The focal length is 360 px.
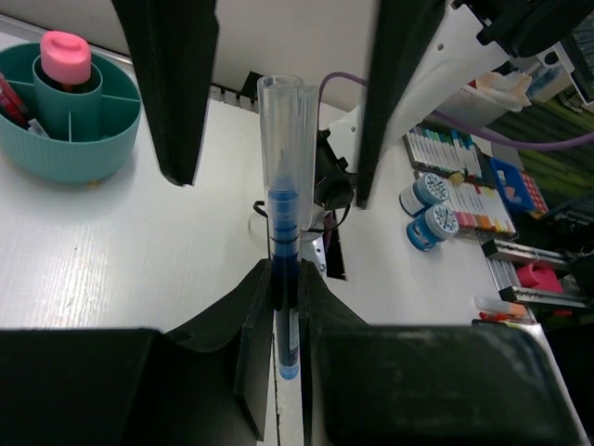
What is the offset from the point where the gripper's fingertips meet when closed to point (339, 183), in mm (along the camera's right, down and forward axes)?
(54, -67, 298)

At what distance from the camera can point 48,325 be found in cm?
36.0

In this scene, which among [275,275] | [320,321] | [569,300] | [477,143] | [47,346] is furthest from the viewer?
[477,143]

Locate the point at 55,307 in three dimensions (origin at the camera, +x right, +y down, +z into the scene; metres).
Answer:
(-0.253, 0.086, 0.371)

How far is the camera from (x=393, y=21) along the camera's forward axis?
78 millimetres

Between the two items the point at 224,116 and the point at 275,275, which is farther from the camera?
the point at 224,116

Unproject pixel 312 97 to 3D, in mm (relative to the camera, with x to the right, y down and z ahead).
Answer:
(3, -31, 88)

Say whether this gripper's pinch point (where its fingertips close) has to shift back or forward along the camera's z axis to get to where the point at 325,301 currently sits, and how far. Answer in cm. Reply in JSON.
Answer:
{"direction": "back", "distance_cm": 5.1}

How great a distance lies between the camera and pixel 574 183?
368.5 cm

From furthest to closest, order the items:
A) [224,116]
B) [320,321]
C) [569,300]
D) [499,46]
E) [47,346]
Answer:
[569,300] → [224,116] → [499,46] → [320,321] → [47,346]

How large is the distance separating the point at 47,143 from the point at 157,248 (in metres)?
0.16

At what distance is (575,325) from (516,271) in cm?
23.1

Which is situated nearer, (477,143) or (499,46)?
(499,46)

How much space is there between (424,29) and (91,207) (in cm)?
45.6

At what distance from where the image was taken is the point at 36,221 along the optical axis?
402mm

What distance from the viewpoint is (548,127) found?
3.82m

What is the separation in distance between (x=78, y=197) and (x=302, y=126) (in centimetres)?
43.9

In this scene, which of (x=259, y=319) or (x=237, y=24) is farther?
(x=237, y=24)

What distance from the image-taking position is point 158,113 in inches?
3.82

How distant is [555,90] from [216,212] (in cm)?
459.1

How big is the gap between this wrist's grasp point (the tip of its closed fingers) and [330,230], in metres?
0.41

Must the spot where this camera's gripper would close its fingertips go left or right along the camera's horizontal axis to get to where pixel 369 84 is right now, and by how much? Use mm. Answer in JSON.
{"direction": "right", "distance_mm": 23}

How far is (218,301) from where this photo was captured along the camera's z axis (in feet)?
0.32

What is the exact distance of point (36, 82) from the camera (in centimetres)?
36.3

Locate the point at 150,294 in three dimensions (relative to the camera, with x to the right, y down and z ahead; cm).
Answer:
(-17.4, 8.2, 42.1)

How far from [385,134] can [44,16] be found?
0.72 meters

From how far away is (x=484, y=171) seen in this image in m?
0.93
